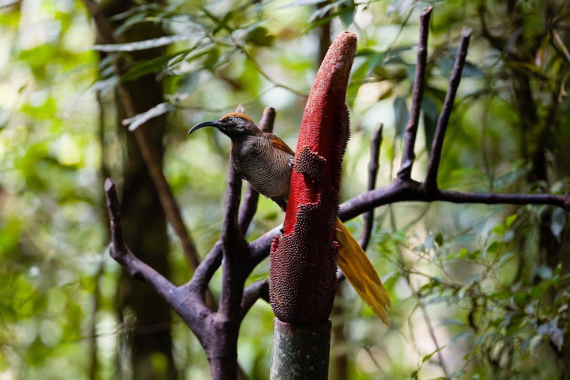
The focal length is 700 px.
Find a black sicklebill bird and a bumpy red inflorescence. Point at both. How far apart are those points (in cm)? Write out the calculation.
Black sicklebill bird: pixel (275, 184), depth ≈ 120.7 cm
Bumpy red inflorescence: pixel (314, 198), depth ≈ 110.0 cm
Offset in the image plane ≈ 6.7 cm
Depth offset = 120.7 - 110.0 = 10.7 cm
Total distance = √(offset in the image plane² + depth offset²) = √(6.7² + 10.7²) = 12.6 cm
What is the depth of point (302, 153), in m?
1.096
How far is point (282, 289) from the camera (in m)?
1.088
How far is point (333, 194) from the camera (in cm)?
111.6
